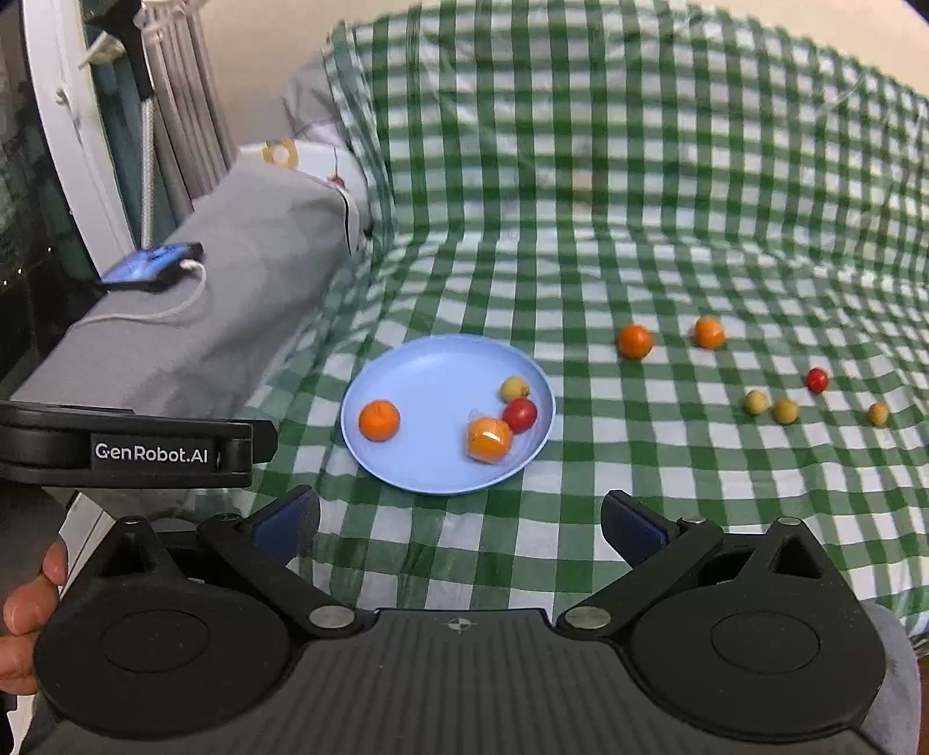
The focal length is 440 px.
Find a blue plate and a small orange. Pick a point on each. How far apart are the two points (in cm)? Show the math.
Blue plate: at (440, 378), depth ~ 44.4 cm
Small orange: at (378, 420), depth ~ 38.2 cm
Difference in the image plane ~ 6.5 cm
Depth difference = 44.4 - 38.2 = 6.2 cm
Distance = sqrt(difference in the image plane**2 + depth difference**2) = sqrt(6.5**2 + 6.2**2) = 9.0 cm
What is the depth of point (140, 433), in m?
0.105
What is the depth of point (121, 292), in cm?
35.3
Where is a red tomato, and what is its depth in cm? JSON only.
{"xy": [521, 412], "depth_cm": 38.0}
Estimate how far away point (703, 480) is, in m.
0.331
